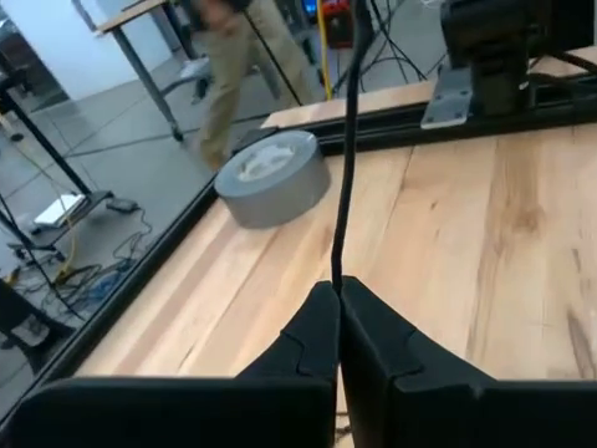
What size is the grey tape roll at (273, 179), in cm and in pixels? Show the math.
Actual size ≈ 12.4 cm
Opposite edges: (226, 204), (322, 156)
Size in the image = √((322 - 226)² + (204 - 156)²) = 107 px
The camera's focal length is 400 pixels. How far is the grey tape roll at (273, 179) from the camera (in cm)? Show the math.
Distance from the camera = focal length × actual size / size in the image = 400 × 12.4 / 107 = 46.4 cm
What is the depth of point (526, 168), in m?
0.38
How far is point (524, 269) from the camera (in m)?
0.29
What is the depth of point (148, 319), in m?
0.42
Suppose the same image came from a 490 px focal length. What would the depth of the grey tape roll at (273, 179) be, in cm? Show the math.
Distance from the camera = focal length × actual size / size in the image = 490 × 12.4 / 107 = 56.8 cm
